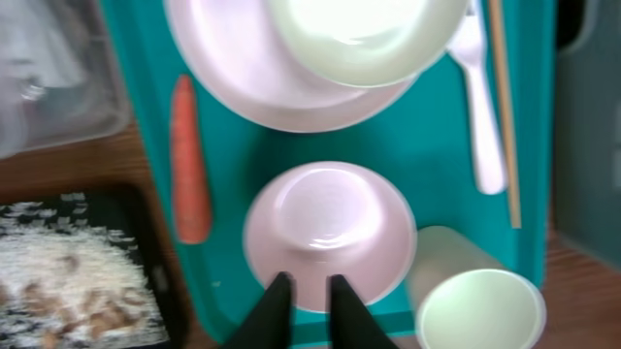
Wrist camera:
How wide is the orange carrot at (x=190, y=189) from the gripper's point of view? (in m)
Close to 0.023 m.
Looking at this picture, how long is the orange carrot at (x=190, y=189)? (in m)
Approximately 0.128 m.
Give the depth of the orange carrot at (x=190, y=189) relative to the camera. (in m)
About 0.241 m.
